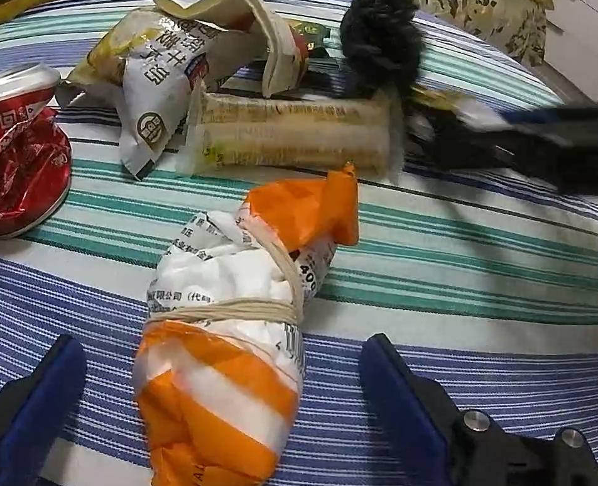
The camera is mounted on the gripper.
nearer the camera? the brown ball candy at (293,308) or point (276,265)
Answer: no brown ball candy in view
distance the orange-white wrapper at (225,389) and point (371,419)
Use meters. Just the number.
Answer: 0.06
